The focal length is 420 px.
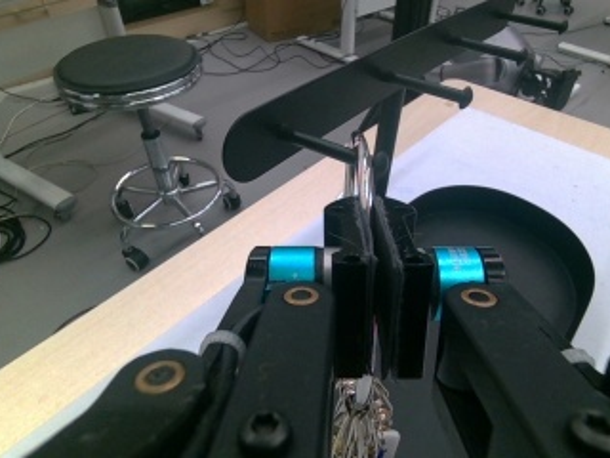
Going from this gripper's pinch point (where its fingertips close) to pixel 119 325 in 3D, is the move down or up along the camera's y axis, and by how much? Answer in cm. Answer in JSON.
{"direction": "down", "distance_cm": 6.5}

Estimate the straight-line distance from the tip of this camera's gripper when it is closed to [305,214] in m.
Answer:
0.294

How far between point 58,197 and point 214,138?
0.588 m

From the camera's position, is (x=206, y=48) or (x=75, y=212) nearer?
(x=75, y=212)

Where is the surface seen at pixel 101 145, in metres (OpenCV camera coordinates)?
(-0.773, -0.317, 1.625)

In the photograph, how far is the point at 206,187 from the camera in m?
1.397

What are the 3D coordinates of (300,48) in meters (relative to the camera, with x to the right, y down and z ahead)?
(-0.023, -1.000, 2.296)

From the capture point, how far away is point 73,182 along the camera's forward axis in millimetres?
1467

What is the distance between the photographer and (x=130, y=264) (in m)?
1.168

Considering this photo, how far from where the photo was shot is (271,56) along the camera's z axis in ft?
7.312

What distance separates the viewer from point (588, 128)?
1.711 ft

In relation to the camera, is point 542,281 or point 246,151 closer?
point 246,151

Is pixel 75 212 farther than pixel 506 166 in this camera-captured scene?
Yes

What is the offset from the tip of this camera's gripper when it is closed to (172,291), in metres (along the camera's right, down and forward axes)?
(-0.123, 0.043, 0.228)

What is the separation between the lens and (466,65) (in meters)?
1.733

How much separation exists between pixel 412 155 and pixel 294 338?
0.422 metres

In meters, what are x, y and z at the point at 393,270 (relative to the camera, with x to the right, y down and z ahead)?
(0.018, 0.008, 0.082)

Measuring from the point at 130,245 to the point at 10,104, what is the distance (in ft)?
3.829

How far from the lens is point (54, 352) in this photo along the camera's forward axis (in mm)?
304

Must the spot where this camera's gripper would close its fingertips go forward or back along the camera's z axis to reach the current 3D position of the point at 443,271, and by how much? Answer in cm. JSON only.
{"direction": "back", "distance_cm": 2.9}

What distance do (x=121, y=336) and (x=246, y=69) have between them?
6.615 ft

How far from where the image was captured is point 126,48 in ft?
3.241

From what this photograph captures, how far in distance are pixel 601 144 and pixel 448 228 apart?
0.966 ft

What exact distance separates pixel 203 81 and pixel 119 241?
107.2 centimetres

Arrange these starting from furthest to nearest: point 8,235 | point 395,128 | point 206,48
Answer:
point 206,48 > point 8,235 > point 395,128

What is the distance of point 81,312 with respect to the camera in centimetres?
107.2

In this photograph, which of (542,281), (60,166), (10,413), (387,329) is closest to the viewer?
(387,329)
